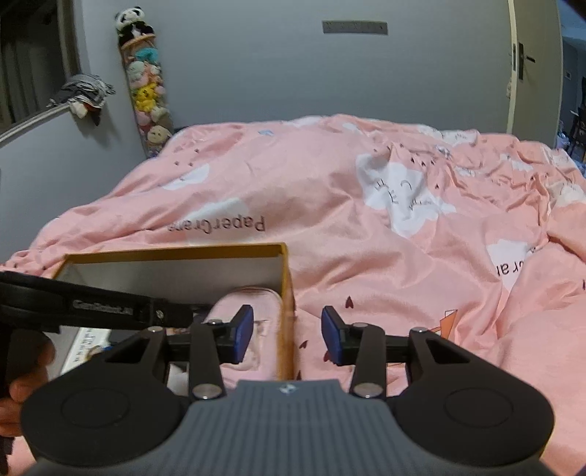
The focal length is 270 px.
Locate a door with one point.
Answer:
(535, 66)

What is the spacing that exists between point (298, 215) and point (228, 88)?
1.709 m

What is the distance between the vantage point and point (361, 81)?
5.053 feet

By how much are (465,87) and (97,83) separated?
7.723ft

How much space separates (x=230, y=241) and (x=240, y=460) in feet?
1.395

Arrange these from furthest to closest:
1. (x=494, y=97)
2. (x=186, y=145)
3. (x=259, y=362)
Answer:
(x=494, y=97), (x=186, y=145), (x=259, y=362)

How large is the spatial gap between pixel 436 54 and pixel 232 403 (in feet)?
6.703

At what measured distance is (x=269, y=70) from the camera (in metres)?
1.578

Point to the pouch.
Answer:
(253, 300)

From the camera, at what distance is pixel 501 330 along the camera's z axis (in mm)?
241

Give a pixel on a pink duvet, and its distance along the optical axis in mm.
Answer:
(366, 227), 396 mm

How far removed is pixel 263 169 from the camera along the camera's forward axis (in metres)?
0.466

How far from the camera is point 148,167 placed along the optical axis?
654 millimetres

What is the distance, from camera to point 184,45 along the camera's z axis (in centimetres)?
147.0

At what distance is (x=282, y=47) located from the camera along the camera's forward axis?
4.822 ft

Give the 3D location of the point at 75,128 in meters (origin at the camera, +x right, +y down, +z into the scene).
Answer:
(-1.285, -0.716, 1.171)

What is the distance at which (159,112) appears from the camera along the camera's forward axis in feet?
5.543

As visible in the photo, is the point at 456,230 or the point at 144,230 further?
the point at 144,230

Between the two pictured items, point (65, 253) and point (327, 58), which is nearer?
point (65, 253)

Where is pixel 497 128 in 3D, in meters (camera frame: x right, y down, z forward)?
(1.503, -0.849, 1.402)
